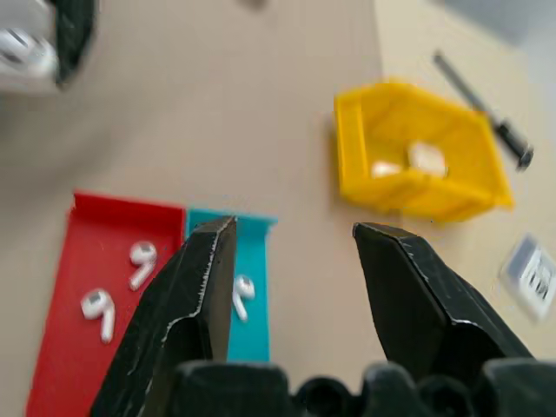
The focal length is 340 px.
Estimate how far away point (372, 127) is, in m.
0.387
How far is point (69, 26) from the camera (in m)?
0.162
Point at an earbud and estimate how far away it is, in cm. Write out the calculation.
Location: (97, 304)
Edge pixels: (87, 293), (113, 328)
Size in pixels = sqrt((113 - 87)**2 + (328 - 293)**2) = 44 px
Actual size ~ 2.8 cm
Depth = focal length * actual size / size in pixels = 340 * 2.8 / 44 = 21.6 cm
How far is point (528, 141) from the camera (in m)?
0.567
